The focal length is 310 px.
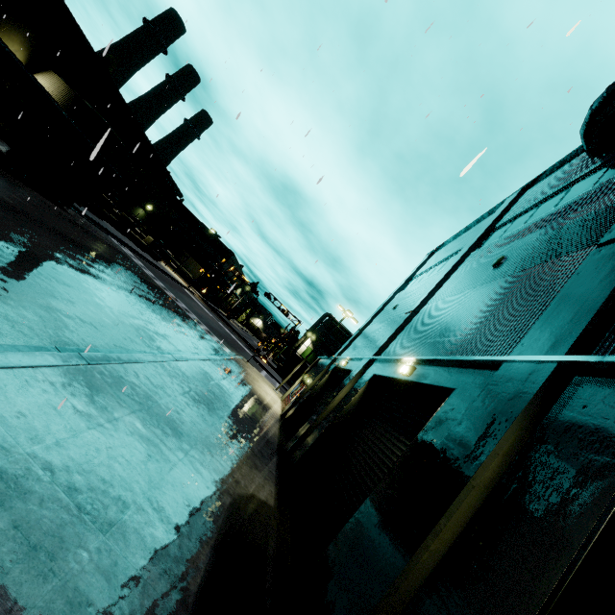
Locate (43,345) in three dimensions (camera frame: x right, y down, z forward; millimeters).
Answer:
(-4932, 710, 5750)

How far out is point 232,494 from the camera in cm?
621

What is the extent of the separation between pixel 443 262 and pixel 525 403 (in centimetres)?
1428

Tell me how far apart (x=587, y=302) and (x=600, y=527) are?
114 inches

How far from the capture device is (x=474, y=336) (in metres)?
6.50

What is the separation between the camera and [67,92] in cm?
2655

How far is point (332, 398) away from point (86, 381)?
26.1ft

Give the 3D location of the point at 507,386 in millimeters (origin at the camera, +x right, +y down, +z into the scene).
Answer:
(2647, 1047, 4062)

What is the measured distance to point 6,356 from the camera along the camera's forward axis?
4.27 metres

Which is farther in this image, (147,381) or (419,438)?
(147,381)

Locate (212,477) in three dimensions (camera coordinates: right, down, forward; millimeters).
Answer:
(-1897, 3400, 6164)

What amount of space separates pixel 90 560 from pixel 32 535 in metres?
0.59

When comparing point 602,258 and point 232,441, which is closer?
point 602,258

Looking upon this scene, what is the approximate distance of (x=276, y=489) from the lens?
8.37 metres

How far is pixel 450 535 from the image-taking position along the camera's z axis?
3.22 metres

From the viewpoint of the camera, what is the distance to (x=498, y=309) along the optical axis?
657 cm

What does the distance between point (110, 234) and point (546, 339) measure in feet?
103

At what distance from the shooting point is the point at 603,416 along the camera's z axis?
296 cm

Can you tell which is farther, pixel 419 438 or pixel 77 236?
pixel 77 236

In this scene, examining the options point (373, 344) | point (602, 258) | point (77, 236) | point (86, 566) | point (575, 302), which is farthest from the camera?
point (77, 236)

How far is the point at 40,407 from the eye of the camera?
4.04 metres

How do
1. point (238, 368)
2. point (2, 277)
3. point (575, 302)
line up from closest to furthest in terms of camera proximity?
1. point (575, 302)
2. point (2, 277)
3. point (238, 368)

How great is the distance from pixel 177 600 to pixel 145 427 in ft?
9.78
